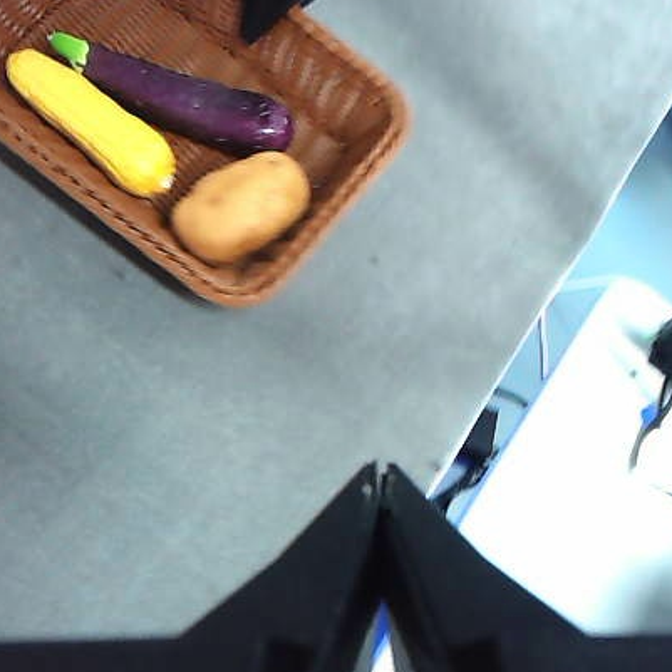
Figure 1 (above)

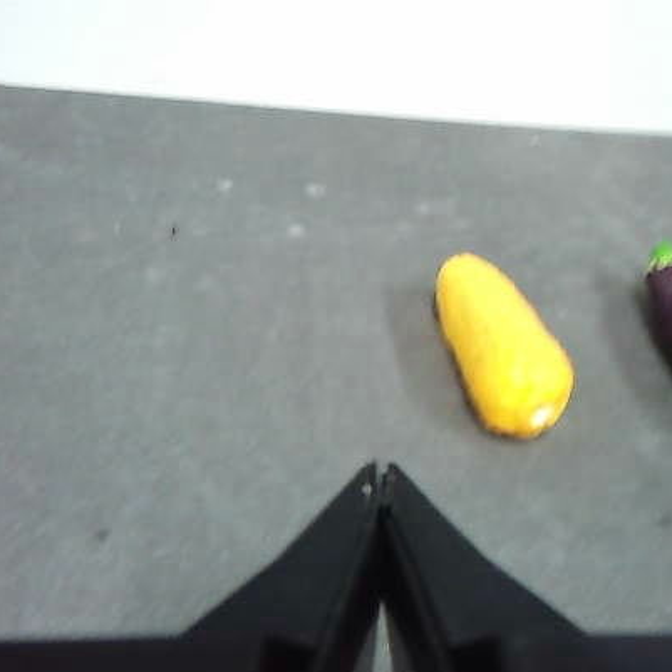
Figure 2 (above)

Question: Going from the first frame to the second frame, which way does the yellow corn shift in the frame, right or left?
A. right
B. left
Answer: A

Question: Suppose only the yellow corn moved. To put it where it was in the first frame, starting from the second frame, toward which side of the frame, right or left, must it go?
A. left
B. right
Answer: A

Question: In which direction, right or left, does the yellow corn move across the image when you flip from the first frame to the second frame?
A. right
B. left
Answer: A

